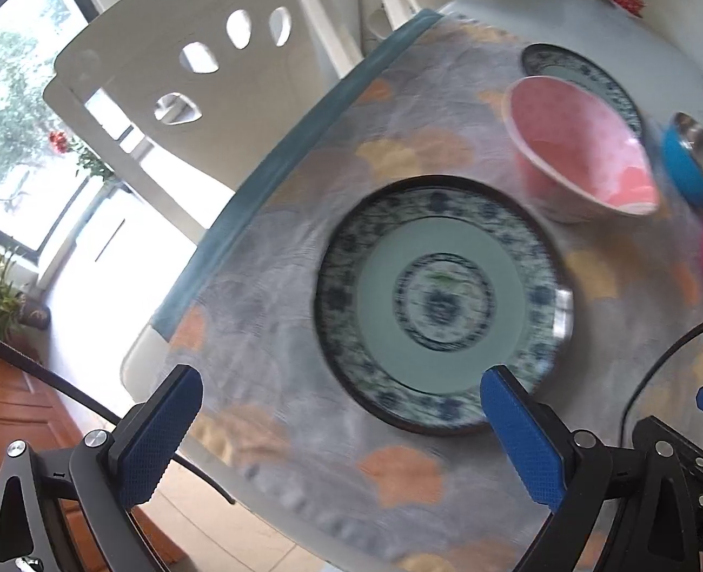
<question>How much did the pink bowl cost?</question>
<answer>The photo doesn't show its price, so I can't tell.</answer>
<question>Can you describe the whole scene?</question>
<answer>A table covered with a grey cloth with orange and yellow shapes holds a dark-rimmed plate with a floral pattern, a pink bowl and other dishes. A white chair with cutouts in its backrest stands beside it, and a bright window and some plants are visible at the left. The two blue-padded fingers of a gripper reach in from the bottom of the view.</answer>
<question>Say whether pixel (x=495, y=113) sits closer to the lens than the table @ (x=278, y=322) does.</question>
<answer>no</answer>
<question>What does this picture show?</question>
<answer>A robot gripper with blue pads is held over a table set with a patterned plate, a pink bowl and other dishes.</answer>
